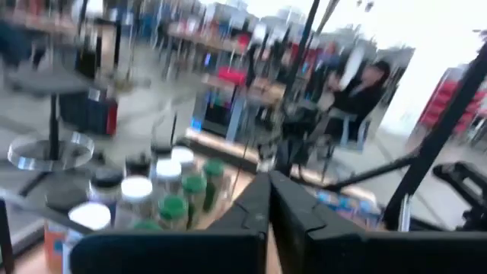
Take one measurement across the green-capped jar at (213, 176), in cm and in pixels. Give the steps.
True size ≈ 10.4 cm
Edge pixels: (213, 159), (213, 207)
Apparent size = 207 − 159 = 48 px
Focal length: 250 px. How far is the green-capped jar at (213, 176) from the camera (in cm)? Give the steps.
Distance = focal length × true size ÷ apparent size = 250 × 10.4 ÷ 48 = 54.2 cm
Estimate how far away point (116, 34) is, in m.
3.653
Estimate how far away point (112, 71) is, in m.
3.630
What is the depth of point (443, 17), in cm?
338.7
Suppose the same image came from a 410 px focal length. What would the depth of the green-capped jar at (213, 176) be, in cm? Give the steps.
Distance = focal length × true size ÷ apparent size = 410 × 10.4 ÷ 48 = 88.8 cm
